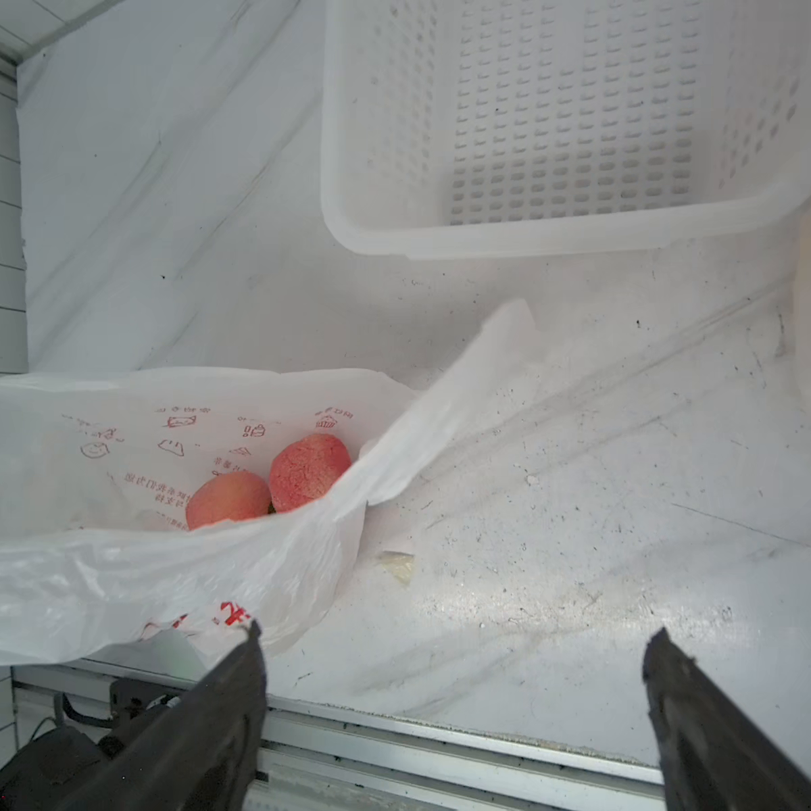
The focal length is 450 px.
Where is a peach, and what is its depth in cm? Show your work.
Position in the image: (311, 463)
Opposite edges: (271, 487), (346, 450)
Size in pixels = sqrt((346 - 271)^2 + (487 - 450)^2) = 84 px
Actual size: about 5.9 cm
Depth = focal length * actual size / size in pixels = 450 * 5.9 / 84 = 31.6 cm
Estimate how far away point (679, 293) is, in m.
0.304
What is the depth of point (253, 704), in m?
0.086
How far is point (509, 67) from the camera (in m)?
0.348
